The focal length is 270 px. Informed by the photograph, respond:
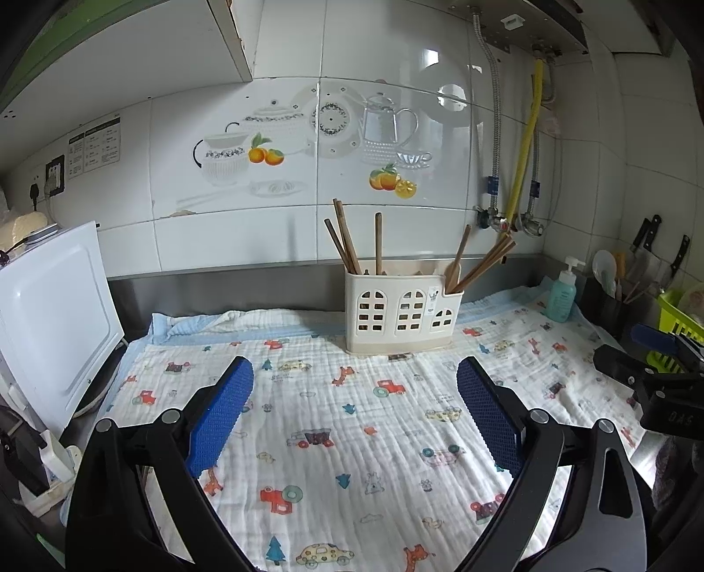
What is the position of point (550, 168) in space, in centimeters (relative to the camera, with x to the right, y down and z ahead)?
(55.6, -33.0, 57.3)

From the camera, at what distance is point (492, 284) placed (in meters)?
0.632

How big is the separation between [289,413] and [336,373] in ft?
0.340

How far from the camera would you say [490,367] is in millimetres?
402

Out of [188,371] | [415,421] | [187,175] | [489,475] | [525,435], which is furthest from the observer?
[187,175]

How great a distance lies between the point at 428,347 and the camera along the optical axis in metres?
0.451

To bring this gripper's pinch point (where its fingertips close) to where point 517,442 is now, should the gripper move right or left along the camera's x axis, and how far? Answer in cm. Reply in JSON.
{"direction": "right", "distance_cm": 4.8}

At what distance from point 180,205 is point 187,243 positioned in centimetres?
7.7

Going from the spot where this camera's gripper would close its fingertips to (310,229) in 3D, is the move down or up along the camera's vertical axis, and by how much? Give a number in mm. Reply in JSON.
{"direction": "up", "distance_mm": 139}

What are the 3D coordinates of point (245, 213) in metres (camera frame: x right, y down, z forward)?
(-0.201, -0.130, 0.458)

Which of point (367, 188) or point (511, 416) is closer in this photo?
point (511, 416)

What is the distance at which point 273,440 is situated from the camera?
273mm

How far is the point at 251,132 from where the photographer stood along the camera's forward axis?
402mm

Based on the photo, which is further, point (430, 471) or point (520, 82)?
point (520, 82)

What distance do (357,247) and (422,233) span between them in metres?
0.146

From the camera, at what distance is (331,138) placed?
1.448ft

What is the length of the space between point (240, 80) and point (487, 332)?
2.206 feet

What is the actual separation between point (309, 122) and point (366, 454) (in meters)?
0.517

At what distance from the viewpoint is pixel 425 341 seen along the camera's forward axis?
445mm

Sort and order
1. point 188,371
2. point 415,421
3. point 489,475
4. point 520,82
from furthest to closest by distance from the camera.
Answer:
point 520,82 → point 188,371 → point 415,421 → point 489,475

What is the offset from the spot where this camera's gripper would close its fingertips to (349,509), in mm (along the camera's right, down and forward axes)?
(-5, 186, 68)

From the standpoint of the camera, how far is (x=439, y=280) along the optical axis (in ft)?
1.299

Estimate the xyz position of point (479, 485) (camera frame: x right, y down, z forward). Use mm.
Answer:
(135, 219, 212)

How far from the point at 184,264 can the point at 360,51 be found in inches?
21.31

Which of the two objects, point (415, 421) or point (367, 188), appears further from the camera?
point (367, 188)

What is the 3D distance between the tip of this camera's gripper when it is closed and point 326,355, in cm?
31.6

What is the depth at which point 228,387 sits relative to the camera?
88mm
